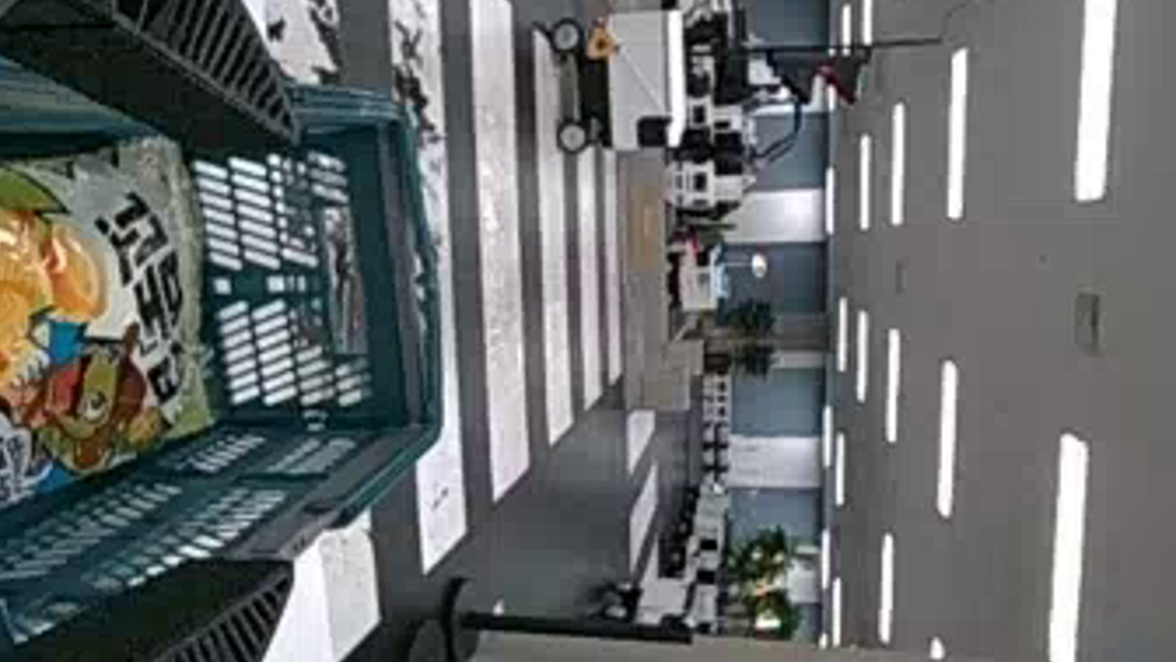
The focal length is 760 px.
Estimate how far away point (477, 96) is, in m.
3.099
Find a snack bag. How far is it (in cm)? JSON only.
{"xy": [71, 348], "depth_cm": 32.5}
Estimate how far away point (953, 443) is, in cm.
594.3
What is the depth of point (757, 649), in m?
2.970
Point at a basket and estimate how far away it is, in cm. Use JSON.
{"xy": [323, 429], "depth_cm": 48.0}
